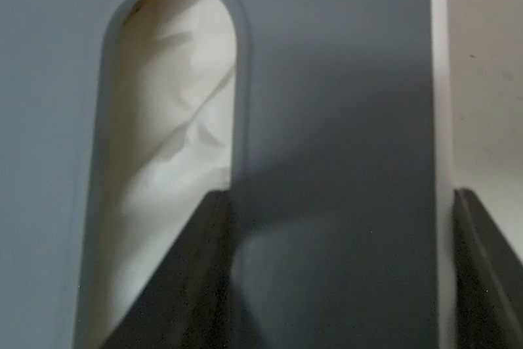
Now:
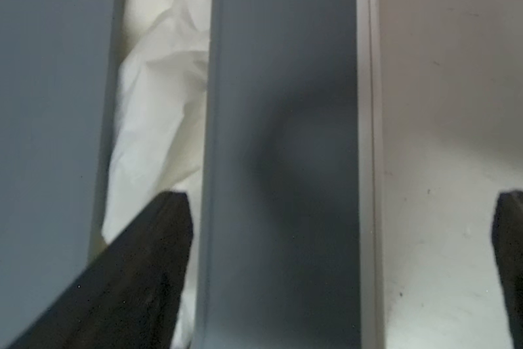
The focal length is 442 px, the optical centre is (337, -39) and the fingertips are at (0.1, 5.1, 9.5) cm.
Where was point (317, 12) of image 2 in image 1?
[381, 130]
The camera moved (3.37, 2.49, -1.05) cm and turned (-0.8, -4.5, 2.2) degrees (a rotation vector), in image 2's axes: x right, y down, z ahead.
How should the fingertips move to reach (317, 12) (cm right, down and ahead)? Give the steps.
In image 1: (381, 130)
Lens distortion: small
Without the rotation = (381, 130) rotated by (0.8, 4.5, -2.2) degrees = (422, 122)
Shift in y = 122 − 12 = 110 px
Pixels from centre = 122 − (-39) = 161 px
Depth = (focal length × move down − pixels from centre × move ahead) / shift = (442 × 2.49 − 161 × (-1.05)) / 110 = (1100.58 − (-169.05)) / 110 = 1269.63 / 110 = 11.5 cm
Right of the camera = (x − centre x) × depth / focal length = (317 − 337) × 11.5 / 442 = -0.5 cm
Down from the camera = (y − centre y) × depth / focal length = (12 − (-39)) × 11.5 / 442 = 1.3 cm
From the fingertips = (right, down, depth) − fingertips = (-0.5, 1.3, 11.5) − (0.1, 5.1, 9.5) = (-0.6, -3.8, 2.0) cm
Between the fingers? no
